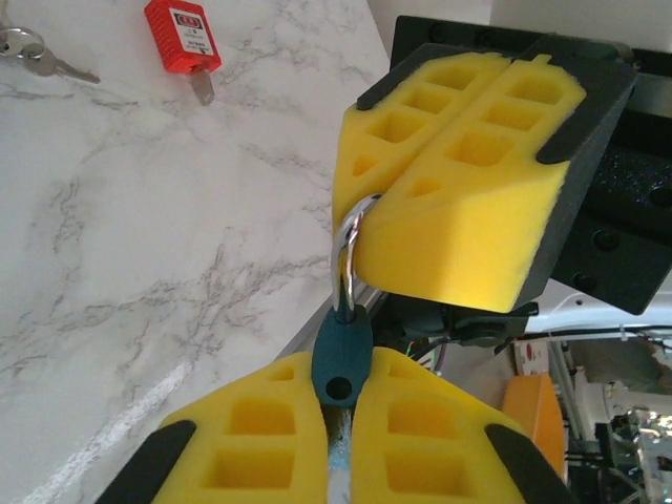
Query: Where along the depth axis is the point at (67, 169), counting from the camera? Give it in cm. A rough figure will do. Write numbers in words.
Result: Twenty-three centimetres
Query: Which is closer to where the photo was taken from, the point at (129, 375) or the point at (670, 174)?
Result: The point at (670, 174)
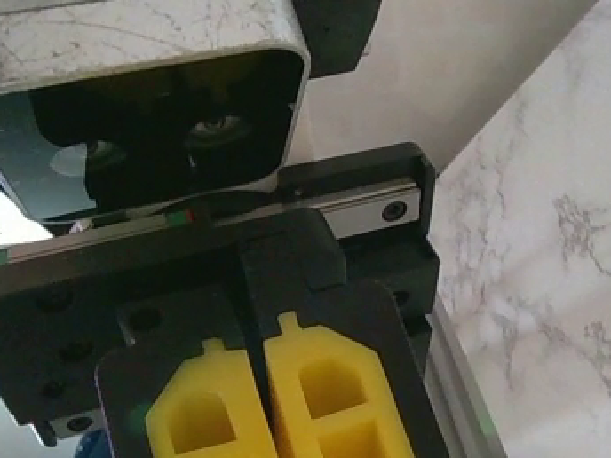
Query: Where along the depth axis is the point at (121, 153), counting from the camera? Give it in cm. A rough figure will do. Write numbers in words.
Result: Ten centimetres
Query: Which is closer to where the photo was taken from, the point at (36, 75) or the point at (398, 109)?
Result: The point at (36, 75)
